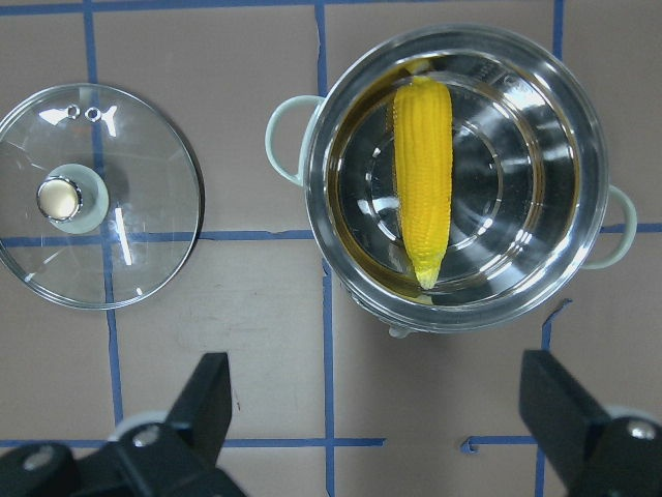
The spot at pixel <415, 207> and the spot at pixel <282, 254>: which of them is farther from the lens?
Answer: the spot at pixel <282, 254>
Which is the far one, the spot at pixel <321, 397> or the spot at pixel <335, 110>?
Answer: the spot at pixel <321, 397>
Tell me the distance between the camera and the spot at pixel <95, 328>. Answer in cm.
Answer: 53.7 centimetres
